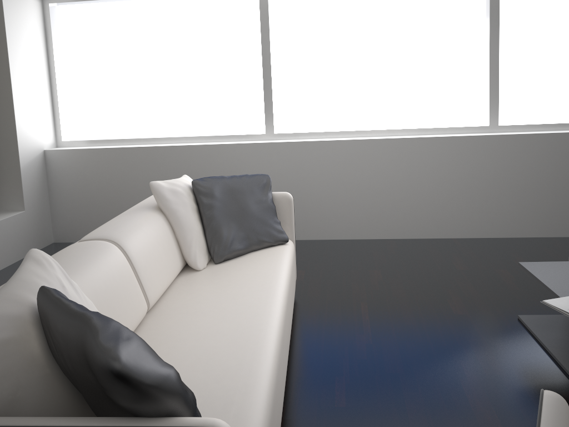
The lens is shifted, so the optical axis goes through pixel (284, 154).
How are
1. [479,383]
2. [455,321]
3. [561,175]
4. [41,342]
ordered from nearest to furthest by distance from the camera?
[41,342] < [479,383] < [455,321] < [561,175]

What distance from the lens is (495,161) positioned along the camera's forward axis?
4.05 meters

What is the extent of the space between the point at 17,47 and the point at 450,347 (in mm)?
3983

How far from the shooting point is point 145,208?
2547 mm

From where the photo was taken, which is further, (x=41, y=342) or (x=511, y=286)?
(x=511, y=286)

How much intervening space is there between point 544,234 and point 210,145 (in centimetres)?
292

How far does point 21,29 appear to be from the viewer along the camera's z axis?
4.20 metres

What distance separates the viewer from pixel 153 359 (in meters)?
0.94

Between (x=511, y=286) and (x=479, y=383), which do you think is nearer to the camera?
(x=479, y=383)

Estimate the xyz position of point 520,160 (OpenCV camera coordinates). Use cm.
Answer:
(194, 5, 403)

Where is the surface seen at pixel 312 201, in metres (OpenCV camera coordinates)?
(0.24, 0.41, 4.25)

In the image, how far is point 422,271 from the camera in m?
3.42

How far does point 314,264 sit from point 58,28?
132 inches

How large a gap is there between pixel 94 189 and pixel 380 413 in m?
3.37

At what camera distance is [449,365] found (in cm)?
224

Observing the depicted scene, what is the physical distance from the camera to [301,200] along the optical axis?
4263 mm

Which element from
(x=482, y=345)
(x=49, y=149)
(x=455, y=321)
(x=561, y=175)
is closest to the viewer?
(x=482, y=345)

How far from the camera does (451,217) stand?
13.6ft

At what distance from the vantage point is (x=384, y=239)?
420cm

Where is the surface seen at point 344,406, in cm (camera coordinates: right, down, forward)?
(24, 102, 198)

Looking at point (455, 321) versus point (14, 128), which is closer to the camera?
point (455, 321)

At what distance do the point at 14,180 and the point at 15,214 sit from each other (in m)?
0.31

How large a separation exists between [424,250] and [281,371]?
2.35 metres
